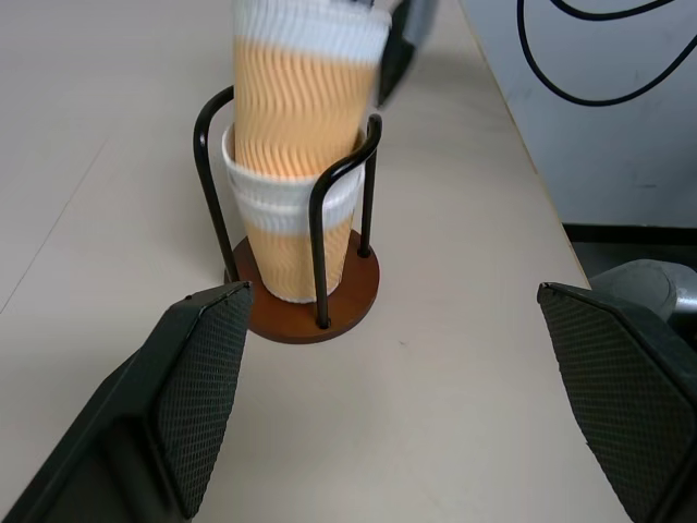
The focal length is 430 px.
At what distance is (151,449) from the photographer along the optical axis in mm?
60

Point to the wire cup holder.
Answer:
(315, 231)

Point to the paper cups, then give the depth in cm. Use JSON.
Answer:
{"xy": [297, 143], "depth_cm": 19.0}

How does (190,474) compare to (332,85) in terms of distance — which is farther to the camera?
(332,85)

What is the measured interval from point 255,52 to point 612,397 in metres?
0.163

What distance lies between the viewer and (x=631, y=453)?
0.231ft

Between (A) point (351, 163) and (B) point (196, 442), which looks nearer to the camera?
(B) point (196, 442)

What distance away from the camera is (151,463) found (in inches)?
2.42

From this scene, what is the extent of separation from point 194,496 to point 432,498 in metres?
0.186

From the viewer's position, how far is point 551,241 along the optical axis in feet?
1.097

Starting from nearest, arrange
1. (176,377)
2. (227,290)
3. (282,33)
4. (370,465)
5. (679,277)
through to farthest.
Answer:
(176,377), (227,290), (282,33), (370,465), (679,277)

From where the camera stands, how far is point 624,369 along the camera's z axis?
7.2 cm

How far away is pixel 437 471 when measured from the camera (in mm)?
230

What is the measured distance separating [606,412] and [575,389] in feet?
0.038

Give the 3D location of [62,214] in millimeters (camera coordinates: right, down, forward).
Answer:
(-227, -39, 336)

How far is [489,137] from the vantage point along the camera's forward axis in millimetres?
411

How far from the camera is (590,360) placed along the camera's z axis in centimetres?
8.2

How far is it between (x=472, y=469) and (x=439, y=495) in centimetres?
2.3

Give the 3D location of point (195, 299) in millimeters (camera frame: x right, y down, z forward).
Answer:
(-30, 7, 85)
